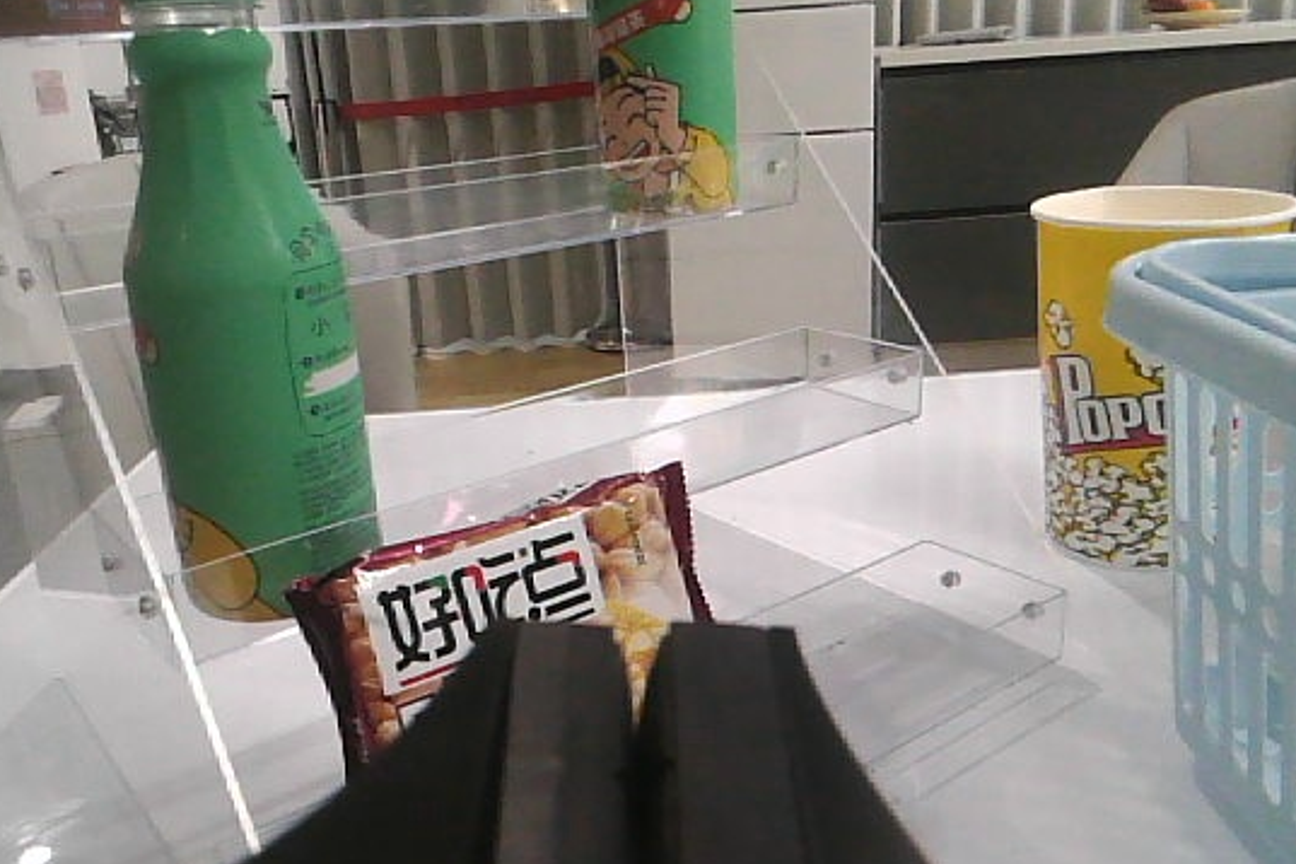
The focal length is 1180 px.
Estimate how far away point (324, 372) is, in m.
0.367
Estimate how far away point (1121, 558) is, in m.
0.598
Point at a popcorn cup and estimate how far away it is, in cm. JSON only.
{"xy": [1104, 394], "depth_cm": 57.2}
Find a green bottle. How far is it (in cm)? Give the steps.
Pixel: (235, 269)
Opposite edges: (129, 292), (338, 255)
Size in pixels = √((338 − 129)² + (292 − 255)²) = 212 px
Real size ≈ 6.2 cm
Depth = focal length × real size / size in pixels = 1180 × 6.2 / 212 = 34.5 cm
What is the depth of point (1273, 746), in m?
0.373
